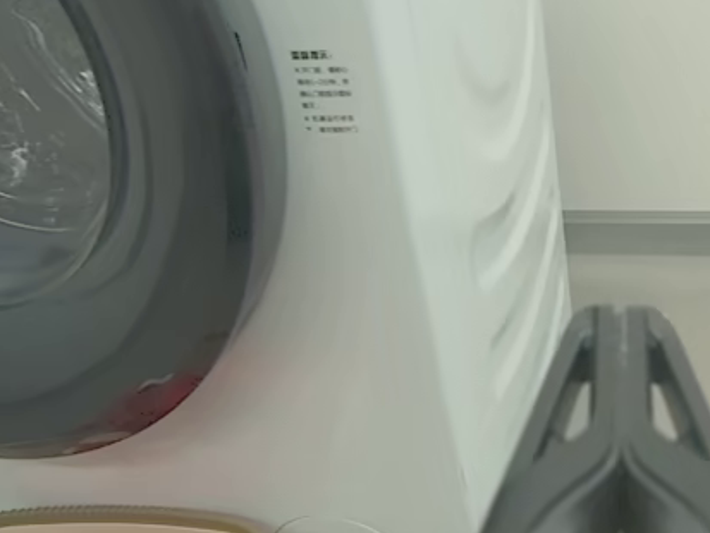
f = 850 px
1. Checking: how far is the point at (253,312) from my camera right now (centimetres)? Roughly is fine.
55 cm
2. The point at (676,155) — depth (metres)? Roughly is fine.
1.02 m
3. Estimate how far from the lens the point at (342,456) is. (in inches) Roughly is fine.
23 in
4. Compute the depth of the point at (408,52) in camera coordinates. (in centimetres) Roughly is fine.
48 cm
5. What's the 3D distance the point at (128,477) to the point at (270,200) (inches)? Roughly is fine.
11 in
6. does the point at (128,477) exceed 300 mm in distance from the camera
Yes
